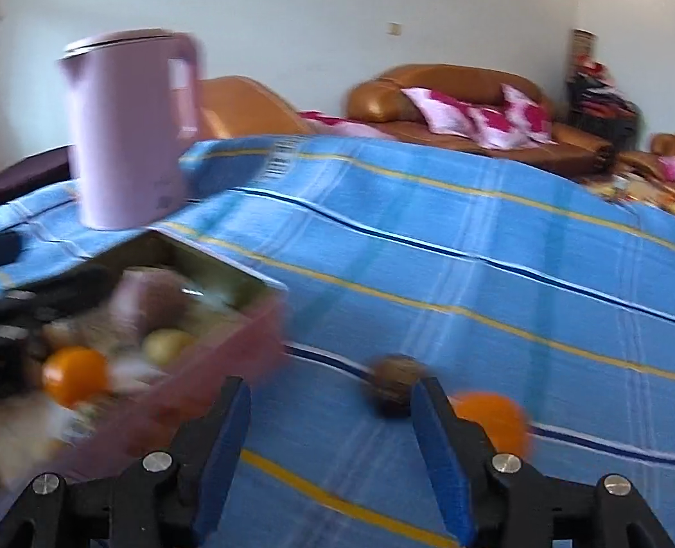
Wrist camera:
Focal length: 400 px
Relative to the camera, the surface at (452,129) sits at a depth of 206.5cm.
From the lens, the surface at (160,266) is about 29.7cm away.
Judging by eye, the surface at (532,474) is 6.8cm from the camera.
Measured from the camera, the closer of the surface at (168,455) and the surface at (248,11) is the surface at (168,455).
Measured from the camera, the surface at (4,283) is 28.0cm away.
The 3D distance between the surface at (160,266) and the surface at (168,455) comes to 25.2cm.
